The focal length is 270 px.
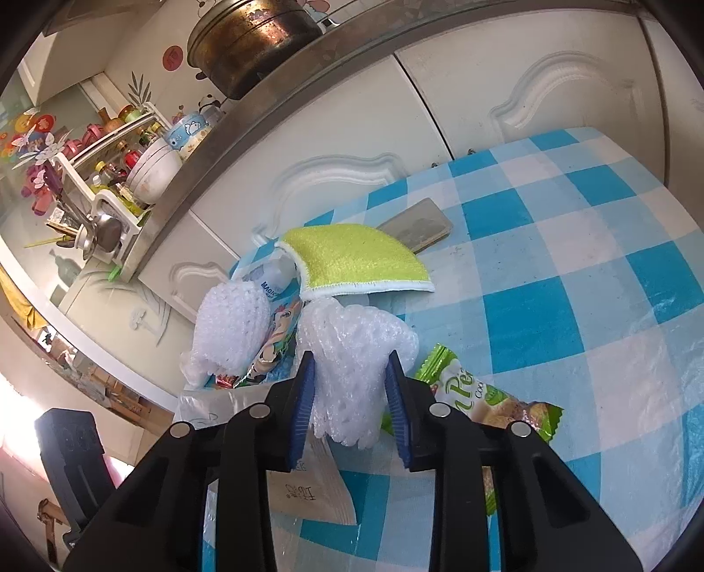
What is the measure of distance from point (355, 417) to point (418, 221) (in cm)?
18.1

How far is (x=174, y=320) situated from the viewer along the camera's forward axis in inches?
30.12

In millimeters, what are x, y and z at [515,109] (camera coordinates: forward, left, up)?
(229, -196, 221)

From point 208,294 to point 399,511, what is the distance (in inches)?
8.17

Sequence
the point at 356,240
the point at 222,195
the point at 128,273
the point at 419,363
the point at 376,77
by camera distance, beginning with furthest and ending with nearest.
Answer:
the point at 128,273 → the point at 222,195 → the point at 376,77 → the point at 356,240 → the point at 419,363

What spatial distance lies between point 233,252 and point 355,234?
37.3cm

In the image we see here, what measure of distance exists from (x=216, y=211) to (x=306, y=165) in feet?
0.628

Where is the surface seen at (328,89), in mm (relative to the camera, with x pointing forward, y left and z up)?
(254, 30, 239)

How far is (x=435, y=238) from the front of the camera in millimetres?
219

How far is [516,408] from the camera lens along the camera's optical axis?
9.6 centimetres

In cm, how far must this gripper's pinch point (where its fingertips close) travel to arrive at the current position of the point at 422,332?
6.6

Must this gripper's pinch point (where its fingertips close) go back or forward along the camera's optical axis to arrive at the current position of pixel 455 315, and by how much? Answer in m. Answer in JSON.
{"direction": "forward", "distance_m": 0.041}

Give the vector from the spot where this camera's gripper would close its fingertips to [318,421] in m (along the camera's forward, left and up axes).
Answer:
(-0.011, 0.018, -0.026)

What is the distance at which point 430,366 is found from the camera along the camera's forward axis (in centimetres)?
13.8

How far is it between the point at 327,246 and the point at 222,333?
0.322 ft

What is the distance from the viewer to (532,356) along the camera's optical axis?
0.124m

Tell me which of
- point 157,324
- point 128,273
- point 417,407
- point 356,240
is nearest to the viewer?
point 417,407

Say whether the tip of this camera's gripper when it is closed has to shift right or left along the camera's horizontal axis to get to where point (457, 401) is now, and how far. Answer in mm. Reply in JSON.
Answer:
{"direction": "right", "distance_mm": 47}

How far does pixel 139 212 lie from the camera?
457mm

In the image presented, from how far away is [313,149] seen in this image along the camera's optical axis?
0.319 meters

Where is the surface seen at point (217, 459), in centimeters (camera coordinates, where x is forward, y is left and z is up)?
(6.3, 4.2, -5.1)

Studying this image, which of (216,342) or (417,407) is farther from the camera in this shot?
(216,342)

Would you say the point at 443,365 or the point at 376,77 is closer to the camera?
the point at 443,365

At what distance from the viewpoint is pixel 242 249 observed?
479mm

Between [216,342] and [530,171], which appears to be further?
[530,171]

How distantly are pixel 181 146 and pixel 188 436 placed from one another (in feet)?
2.160

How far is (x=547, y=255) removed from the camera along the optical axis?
153 millimetres
